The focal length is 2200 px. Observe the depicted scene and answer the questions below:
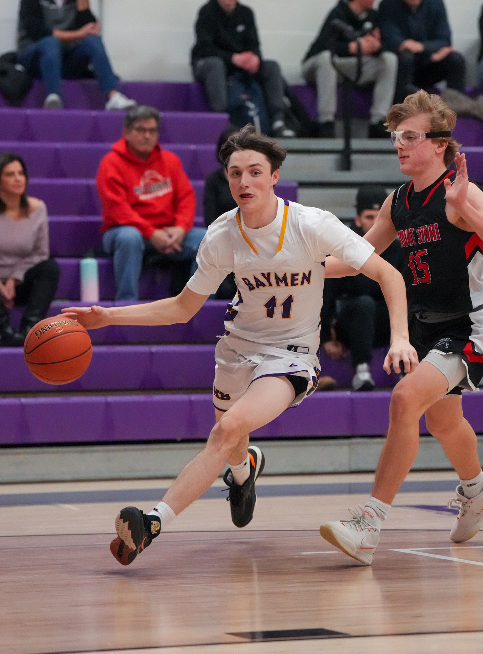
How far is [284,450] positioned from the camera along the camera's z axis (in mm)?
13579

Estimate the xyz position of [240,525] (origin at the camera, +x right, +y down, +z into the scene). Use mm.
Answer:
(-5, 805, 8916)

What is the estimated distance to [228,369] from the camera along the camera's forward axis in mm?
8156

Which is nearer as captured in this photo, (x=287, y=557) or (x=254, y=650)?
(x=254, y=650)

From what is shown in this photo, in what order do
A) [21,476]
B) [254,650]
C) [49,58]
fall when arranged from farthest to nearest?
[49,58], [21,476], [254,650]

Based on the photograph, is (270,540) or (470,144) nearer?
(270,540)

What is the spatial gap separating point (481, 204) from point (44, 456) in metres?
5.72

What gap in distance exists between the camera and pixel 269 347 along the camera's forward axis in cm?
791

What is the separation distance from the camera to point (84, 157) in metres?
16.8

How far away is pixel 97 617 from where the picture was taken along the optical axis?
5.95 metres

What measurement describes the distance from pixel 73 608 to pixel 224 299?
903cm

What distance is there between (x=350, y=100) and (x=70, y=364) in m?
11.0

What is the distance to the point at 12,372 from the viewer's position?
13625mm

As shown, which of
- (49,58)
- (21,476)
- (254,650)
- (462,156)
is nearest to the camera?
(254,650)

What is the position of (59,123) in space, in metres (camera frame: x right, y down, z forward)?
(-1.43, -1.60, 17.38)

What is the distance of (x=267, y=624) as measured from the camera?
5.74 meters

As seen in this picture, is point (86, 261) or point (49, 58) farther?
point (49, 58)

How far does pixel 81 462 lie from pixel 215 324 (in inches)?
90.8

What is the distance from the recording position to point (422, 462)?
1382cm

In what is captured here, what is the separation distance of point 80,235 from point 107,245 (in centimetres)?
85

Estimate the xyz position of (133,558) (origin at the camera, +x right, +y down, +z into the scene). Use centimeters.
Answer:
(-35, 74, 708)

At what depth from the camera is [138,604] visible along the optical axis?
6.28m

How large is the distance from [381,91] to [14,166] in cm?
528
